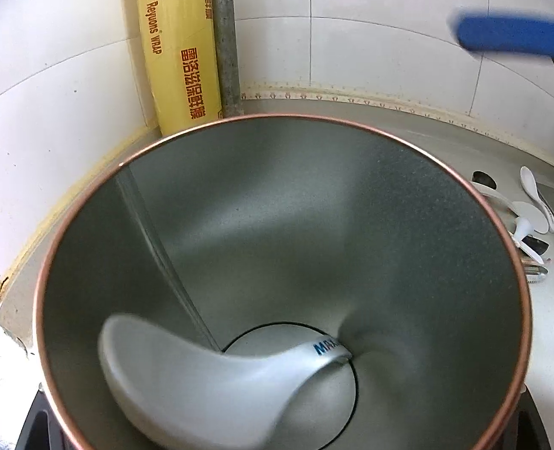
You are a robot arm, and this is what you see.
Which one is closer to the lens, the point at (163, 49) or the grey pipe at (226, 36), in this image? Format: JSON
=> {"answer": "point at (163, 49)"}
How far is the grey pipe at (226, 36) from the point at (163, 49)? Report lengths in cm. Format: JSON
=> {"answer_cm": 8.8}
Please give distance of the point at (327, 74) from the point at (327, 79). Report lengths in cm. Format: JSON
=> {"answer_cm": 0.9}
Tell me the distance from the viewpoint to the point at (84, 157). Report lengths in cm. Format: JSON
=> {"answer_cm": 21.8}
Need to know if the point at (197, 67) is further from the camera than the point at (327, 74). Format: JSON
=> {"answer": false}
